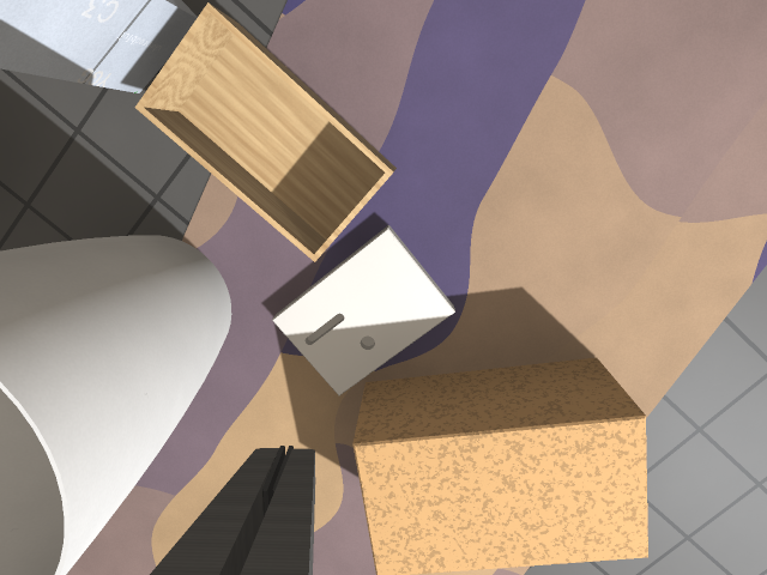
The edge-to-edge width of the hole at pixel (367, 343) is 0.7 centimeters.
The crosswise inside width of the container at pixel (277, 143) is 4.2 centimeters.
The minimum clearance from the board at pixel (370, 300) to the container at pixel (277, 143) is 0.9 centimeters.
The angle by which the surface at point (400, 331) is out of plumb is 90°.
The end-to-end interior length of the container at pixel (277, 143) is 8.2 centimeters.
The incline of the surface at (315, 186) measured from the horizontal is 0°.
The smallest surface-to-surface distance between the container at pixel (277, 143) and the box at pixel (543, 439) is 6.8 centimeters.
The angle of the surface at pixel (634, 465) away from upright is 90°.
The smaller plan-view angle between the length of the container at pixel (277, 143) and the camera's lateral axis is 42°.
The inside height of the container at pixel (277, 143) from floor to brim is 3.1 centimeters.
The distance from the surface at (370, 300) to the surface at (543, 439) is 9.0 centimeters.
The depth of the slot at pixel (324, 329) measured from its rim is 0.5 centimeters.
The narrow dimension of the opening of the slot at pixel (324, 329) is 0.4 centimeters.
